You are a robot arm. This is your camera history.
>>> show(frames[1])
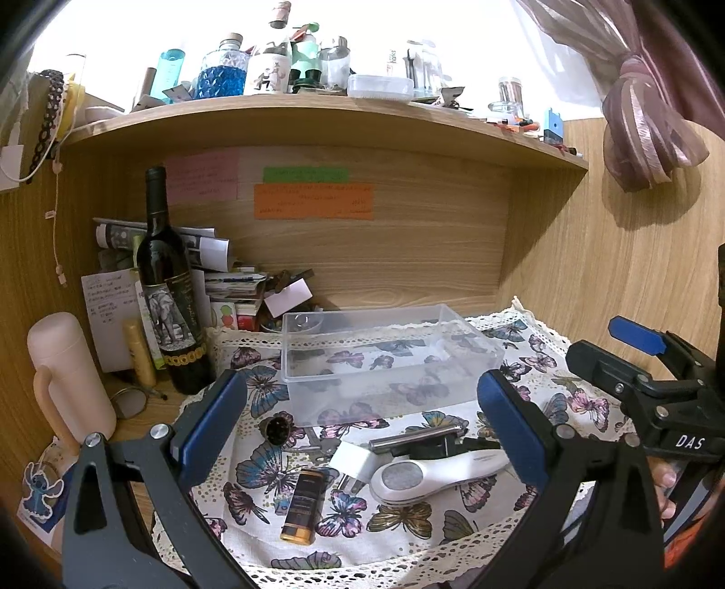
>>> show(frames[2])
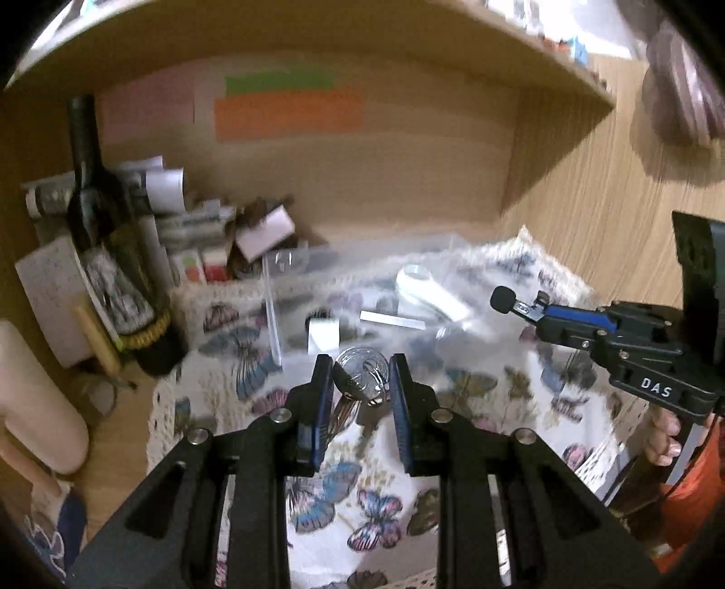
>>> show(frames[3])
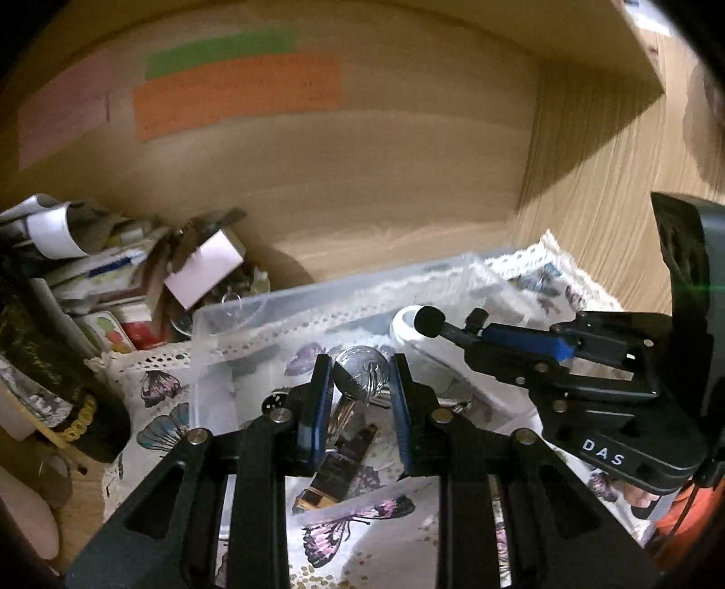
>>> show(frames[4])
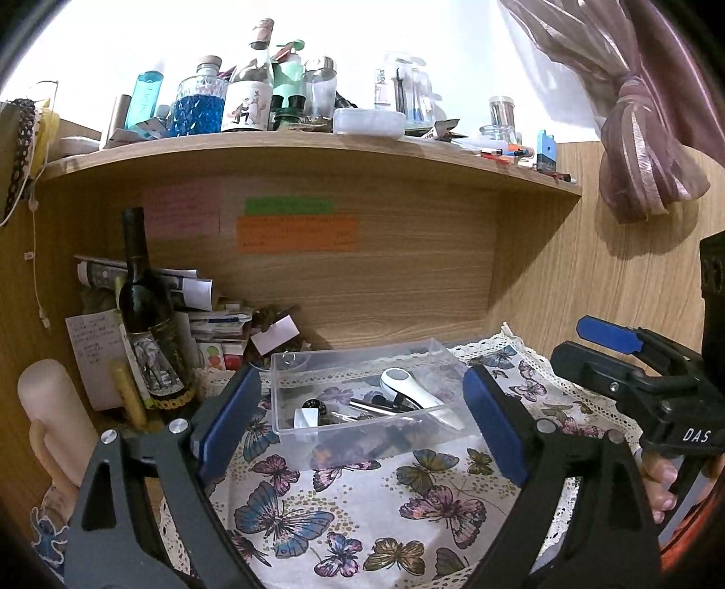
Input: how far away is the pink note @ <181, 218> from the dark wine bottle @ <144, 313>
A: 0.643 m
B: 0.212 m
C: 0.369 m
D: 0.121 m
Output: B
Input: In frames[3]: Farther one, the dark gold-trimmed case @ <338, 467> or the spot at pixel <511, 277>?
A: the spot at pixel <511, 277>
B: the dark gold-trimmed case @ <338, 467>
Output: A
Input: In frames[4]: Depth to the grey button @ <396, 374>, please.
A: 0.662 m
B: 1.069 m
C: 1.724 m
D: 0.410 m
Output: D
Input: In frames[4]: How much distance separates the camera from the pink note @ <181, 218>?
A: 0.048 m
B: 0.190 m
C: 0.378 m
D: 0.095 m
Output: C
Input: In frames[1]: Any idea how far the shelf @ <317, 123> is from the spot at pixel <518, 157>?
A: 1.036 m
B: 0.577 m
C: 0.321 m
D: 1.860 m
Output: C
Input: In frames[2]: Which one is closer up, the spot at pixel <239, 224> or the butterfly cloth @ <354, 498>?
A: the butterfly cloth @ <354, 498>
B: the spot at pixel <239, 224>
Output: A
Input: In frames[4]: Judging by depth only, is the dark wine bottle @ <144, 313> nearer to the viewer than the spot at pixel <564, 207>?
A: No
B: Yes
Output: B
